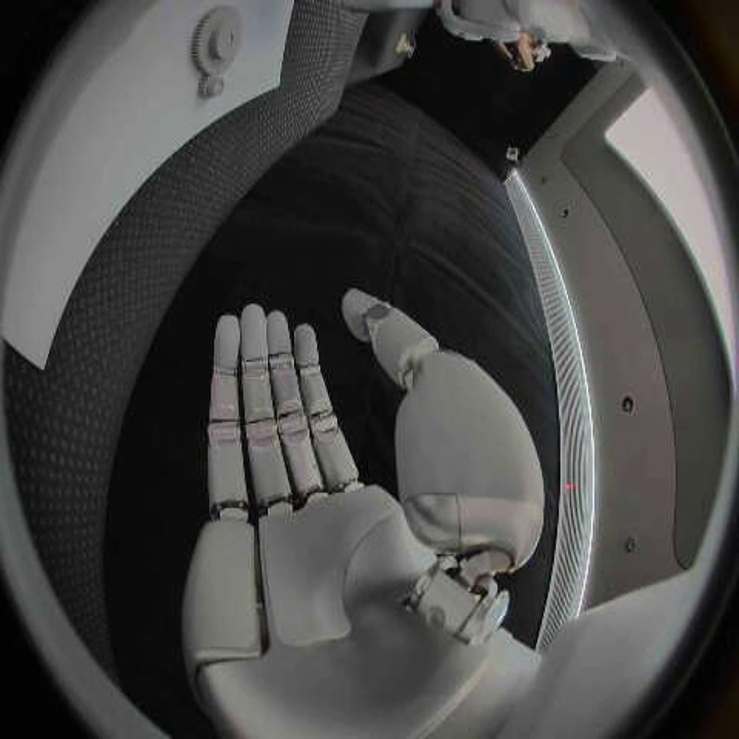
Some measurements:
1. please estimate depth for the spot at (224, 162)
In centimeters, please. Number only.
18.6
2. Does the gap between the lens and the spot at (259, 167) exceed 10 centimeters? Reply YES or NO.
YES
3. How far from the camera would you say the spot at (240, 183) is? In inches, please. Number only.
9.8
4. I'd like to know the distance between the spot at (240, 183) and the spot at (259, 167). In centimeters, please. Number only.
5.7
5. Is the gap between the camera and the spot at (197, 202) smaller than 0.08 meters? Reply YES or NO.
NO
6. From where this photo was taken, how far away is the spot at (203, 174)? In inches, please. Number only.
6.4
